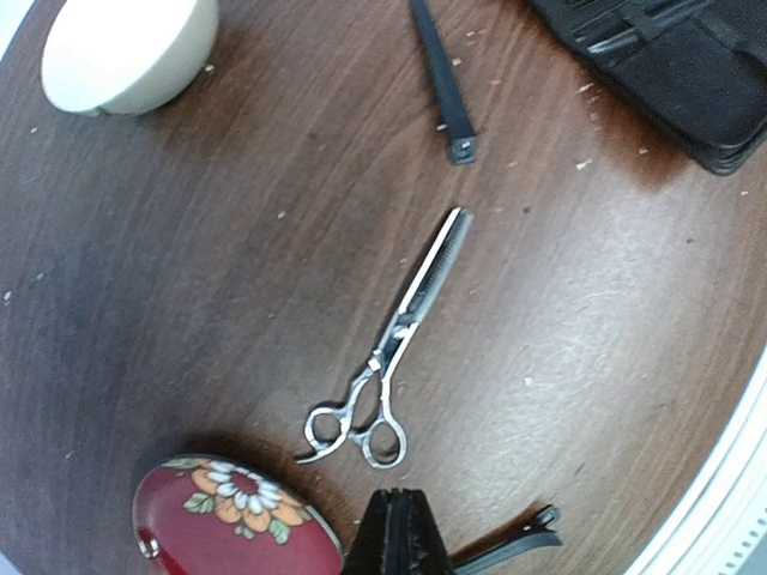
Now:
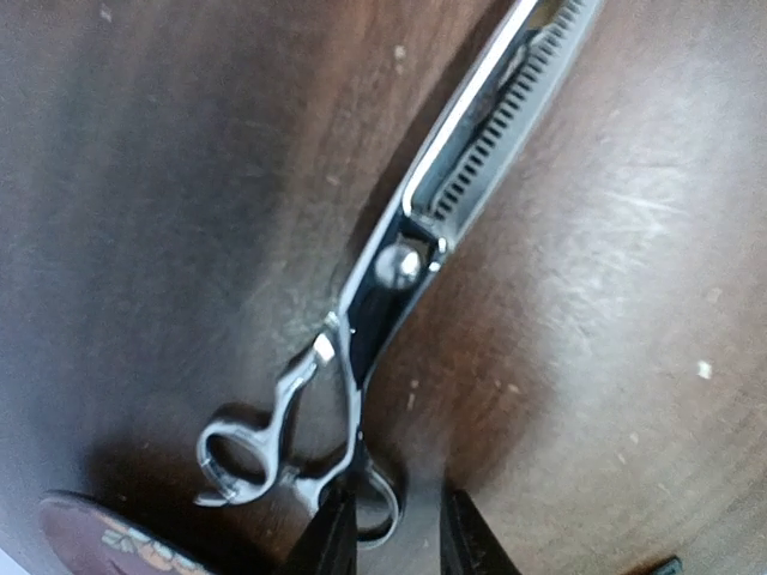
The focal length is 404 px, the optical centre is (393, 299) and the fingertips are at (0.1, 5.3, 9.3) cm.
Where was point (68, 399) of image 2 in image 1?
[204, 397]
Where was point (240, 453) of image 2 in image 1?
[327, 424]
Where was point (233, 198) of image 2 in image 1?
[338, 306]
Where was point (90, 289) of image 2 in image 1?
[249, 336]
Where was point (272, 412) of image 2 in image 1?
[348, 398]
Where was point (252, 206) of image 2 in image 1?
[345, 310]
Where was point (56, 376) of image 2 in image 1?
[200, 384]
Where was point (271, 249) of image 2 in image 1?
[351, 327]
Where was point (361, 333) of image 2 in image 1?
[386, 356]
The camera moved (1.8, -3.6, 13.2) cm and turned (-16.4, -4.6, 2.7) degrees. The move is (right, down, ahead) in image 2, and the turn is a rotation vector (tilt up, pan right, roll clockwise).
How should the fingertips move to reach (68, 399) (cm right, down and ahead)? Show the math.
Same point in image 1: (204, 397)
Lens distortion: too large to triangulate
Depth by eye ≈ 10.6 cm
Right of the camera ≈ -11.3 cm
Down from the camera ≈ 3.5 cm
Offset = (right, down, depth) - fingertips = (-11.3, 3.5, 10.6) - (0.1, 5.3, 9.3) = (-11.4, -1.8, 1.3) cm
Would closing now pinch that exact spot? no
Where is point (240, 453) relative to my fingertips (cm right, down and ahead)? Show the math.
Same point in image 1: (327, 424)
Lens distortion: significant, but it mostly cancels in the depth
With the camera's turn undone = (327, 424) rotated by (16.4, 4.6, -2.7) degrees = (365, 306)
Disparity in y = 306 - 453 = -147 px
Pixels from centre = 306 - 299 = 7 px
Depth = (focal length · move down - pixels from centre · move ahead) / disparity = (404 · (-3.6) - 7 · 13.2) / (-147) = (-1454.4 - 92.4) / (-147) = -1546.8 / (-147) = 10.5 cm
Right of the camera ≈ -4.4 cm
Down from the camera ≈ 4.4 cm
Offset = (right, down, depth) - fingertips = (-4.4, 4.4, 10.5) - (0.1, 5.3, 9.3) = (-4.5, -0.9, 1.2) cm
Would closing now pinch that exact spot? maybe
